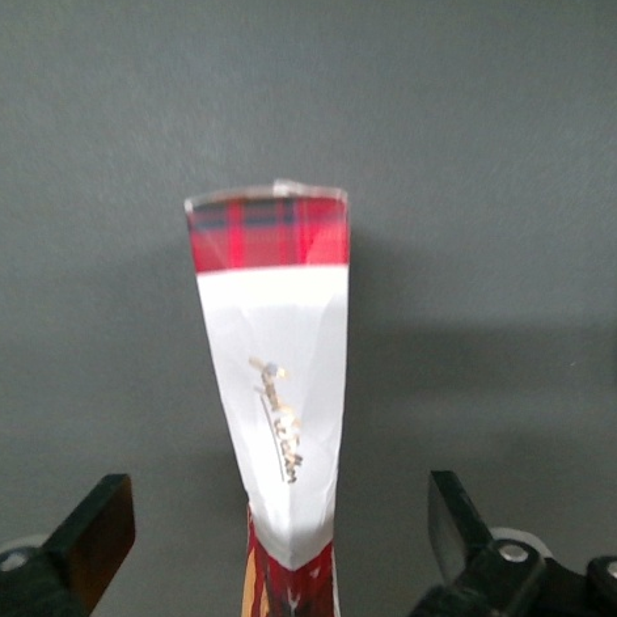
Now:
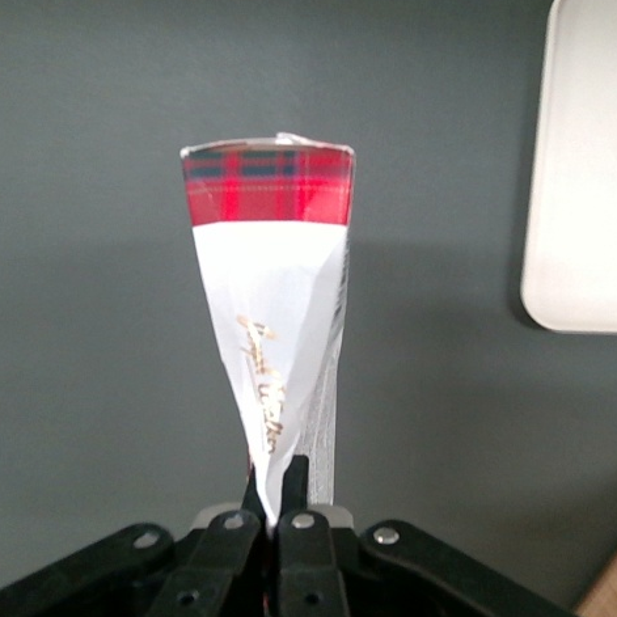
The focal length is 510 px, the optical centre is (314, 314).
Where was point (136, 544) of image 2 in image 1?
on the gripper
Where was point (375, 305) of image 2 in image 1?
[395, 401]
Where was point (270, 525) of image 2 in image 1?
on the gripper
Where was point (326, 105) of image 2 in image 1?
[291, 43]
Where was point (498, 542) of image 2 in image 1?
out of view
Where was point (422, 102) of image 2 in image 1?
[463, 32]
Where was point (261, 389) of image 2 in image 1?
moved
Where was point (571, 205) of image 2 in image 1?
out of view
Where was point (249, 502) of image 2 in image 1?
on the gripper
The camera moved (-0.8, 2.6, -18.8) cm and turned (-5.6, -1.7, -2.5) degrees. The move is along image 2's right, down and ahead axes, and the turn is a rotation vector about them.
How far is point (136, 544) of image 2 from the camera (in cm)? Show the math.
Same point in image 1: it moves with the camera, so can't triangulate
Depth by eye ≈ 10.5 cm
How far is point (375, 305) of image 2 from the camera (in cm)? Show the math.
Same point in image 1: (395, 401)
Lens distortion: small
Without the rotation = (395, 401) rotated by (5.6, 1.7, 2.5) degrees = (407, 354)
Shift in y = 354 - 305 = 49 px
Pixels from centre = 354 - 314 = 40 px
Depth = (focal length * move down - pixels from centre * move ahead) / shift = (510 * 2.6 - 40 * (-18.8)) / 49 = (1326 - (-752)) / 49 = 2078 / 49 = 42.4 cm
